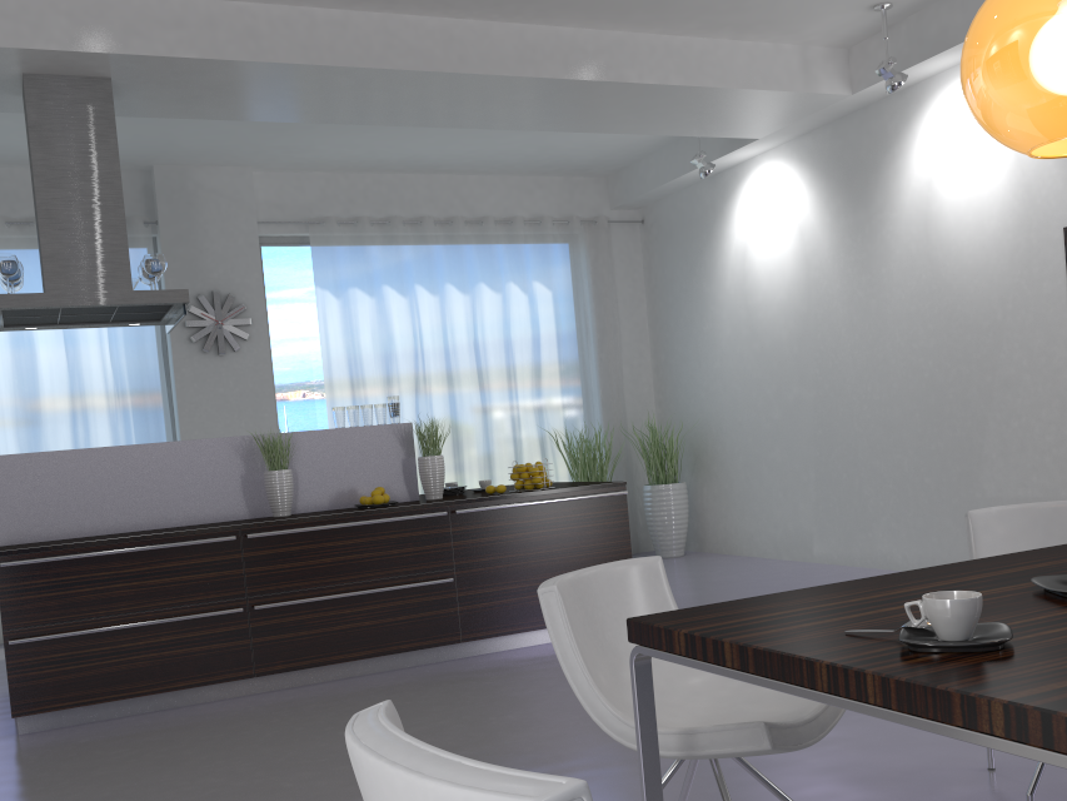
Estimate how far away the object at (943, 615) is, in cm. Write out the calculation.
Opposite edges: (904, 608), (982, 608)
Actual size: about 11.2 cm
Apparent size = 982 - 904 = 78 px
Focal length: about 1110 px
Distance = focal length * actual size / apparent size = 1110 * 11.2 / 78 = 159.4 cm
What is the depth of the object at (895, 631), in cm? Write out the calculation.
Opposite edges: (845, 634), (930, 624)
Actual size: about 13.1 cm
Apparent size = sqrt((930 - 845)^2 + (634 - 624)^2) = 86 px
Distance = focal length * actual size / apparent size = 1110 * 13.1 / 86 = 169.1 cm
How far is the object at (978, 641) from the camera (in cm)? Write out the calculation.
Opposite edges: (898, 638), (1012, 636)
Actual size: about 16.5 cm
Apparent size = sqrt((1012 - 898)^2 + (638 - 636)^2) = 114 px
Distance = focal length * actual size / apparent size = 1110 * 16.5 / 114 = 160.7 cm
